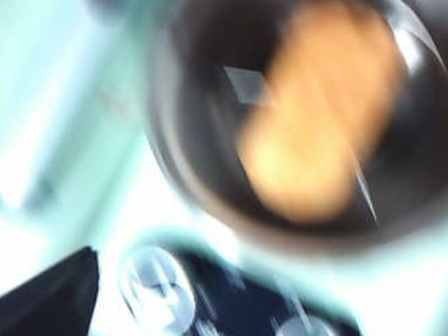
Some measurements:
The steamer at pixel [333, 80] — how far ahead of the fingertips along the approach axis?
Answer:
Approximately 0.130 m.
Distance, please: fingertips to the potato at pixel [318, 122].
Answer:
Approximately 0.124 m.
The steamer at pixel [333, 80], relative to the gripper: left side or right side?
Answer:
Right.
